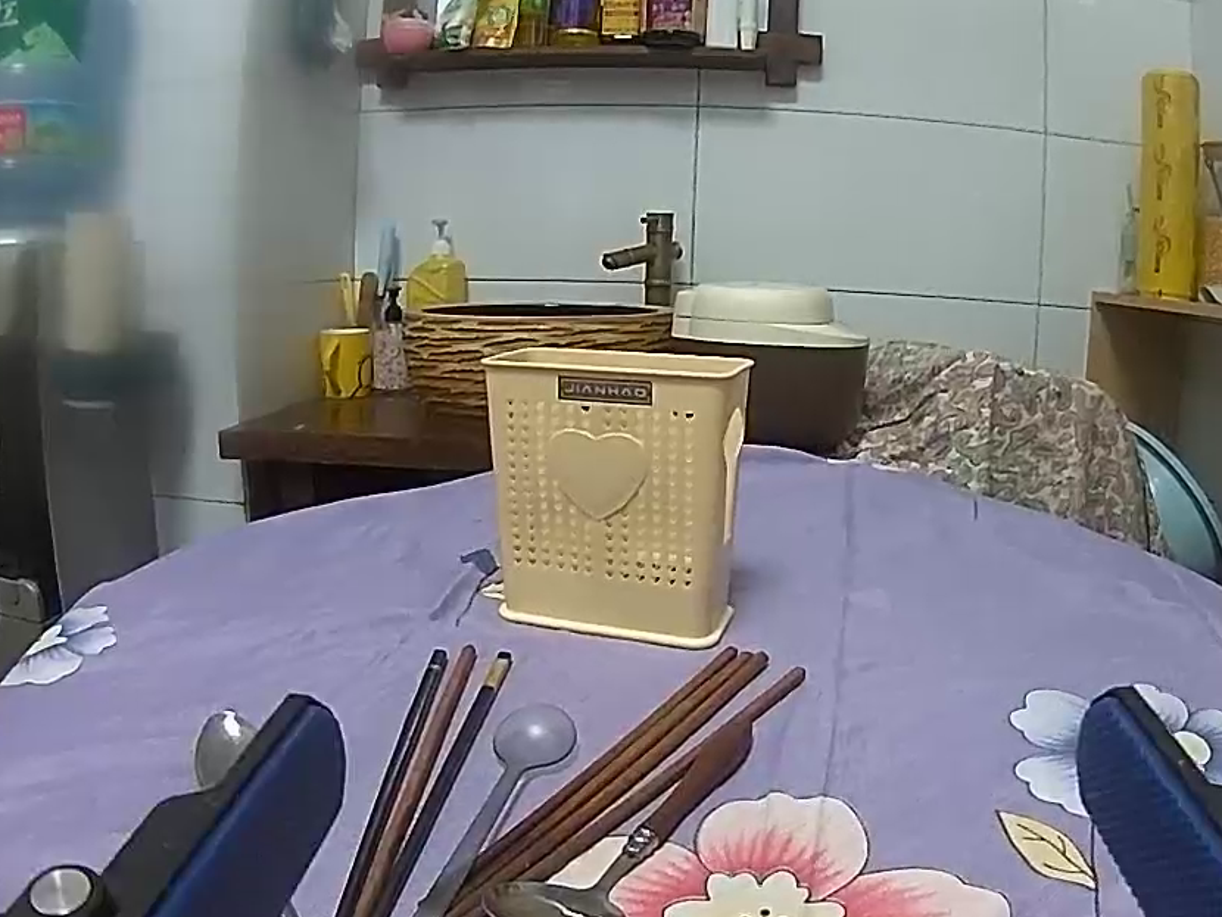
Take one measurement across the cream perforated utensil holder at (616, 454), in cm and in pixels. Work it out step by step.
Actual span ≈ 13.4 cm
Opposite edges: (496, 490), (733, 503)
Span in pixels = √((733 - 496)² + (503 - 490)²) = 237 px
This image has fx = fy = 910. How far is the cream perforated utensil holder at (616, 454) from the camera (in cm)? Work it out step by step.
Depth = focal length · actual span / span in pixels = 910 · 13.4 / 237 = 51.5 cm
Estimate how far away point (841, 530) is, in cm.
70.1
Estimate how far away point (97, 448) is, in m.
0.989
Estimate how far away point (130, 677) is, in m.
0.394
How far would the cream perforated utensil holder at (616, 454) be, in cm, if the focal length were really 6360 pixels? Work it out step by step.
Depth = focal length · actual span / span in pixels = 6360 · 13.4 / 237 = 359.6 cm
